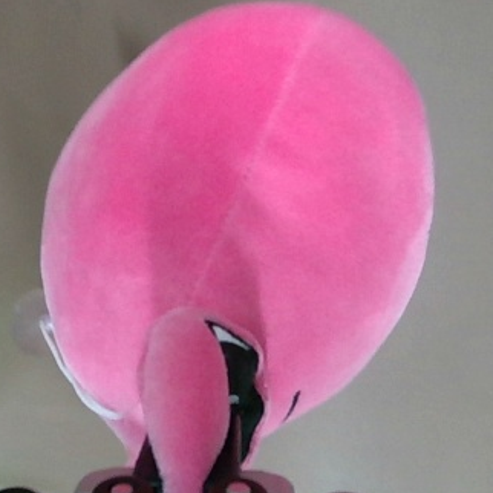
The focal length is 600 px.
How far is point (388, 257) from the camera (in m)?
0.183
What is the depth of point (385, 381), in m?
0.736
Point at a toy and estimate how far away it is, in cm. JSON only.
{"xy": [244, 196], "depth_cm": 17.2}
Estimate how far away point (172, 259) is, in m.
0.167
